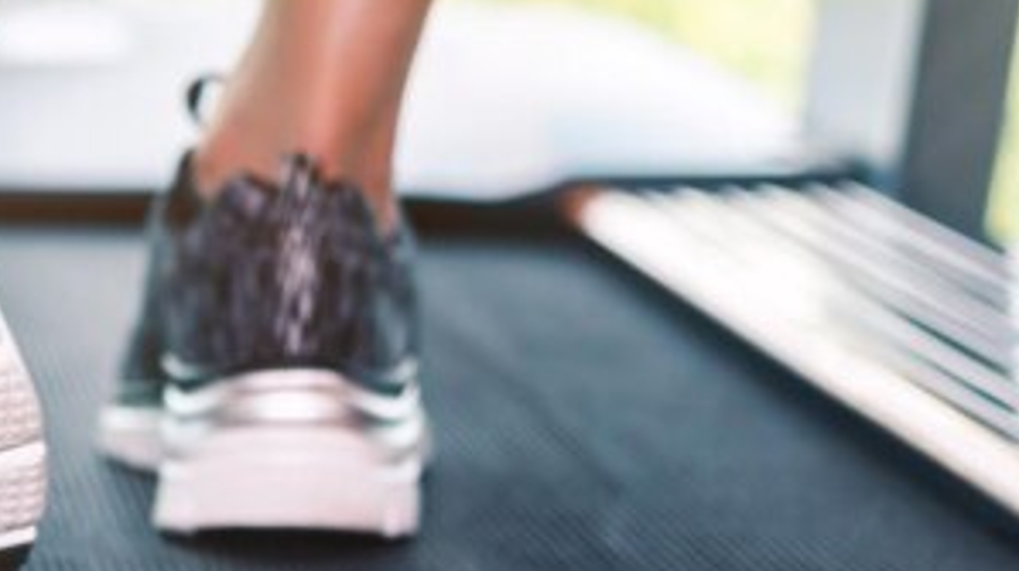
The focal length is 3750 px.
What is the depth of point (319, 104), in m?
1.129
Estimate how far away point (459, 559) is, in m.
1.101
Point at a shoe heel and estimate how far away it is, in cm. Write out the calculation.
Pixel: (288, 483)
Endpoints: (159, 483), (418, 487)
Span in pixels = sqrt((418 - 159)^2 + (487 - 483)^2) = 259 px
Actual span ≈ 7.6 cm
Distance from the camera = focal length * actual span / span in pixels = 3750 * 7.6 / 259 = 110.0 cm
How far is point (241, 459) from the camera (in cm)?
109.9
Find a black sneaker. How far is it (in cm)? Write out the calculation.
Pixel: (275, 360)
Endpoints: (261, 179), (285, 528)
Span in pixels = sqrt((285 - 261)^2 + (528 - 179)^2) = 350 px
Actual span ≈ 10.4 cm
Distance from the camera = focal length * actual span / span in pixels = 3750 * 10.4 / 350 = 111.4 cm
